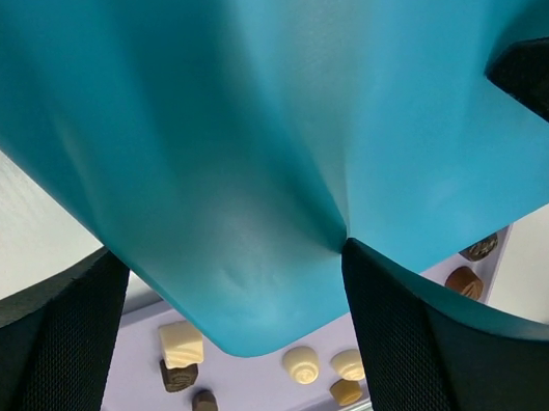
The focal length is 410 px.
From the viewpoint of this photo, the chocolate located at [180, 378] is 10 inches away.
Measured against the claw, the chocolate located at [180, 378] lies left.
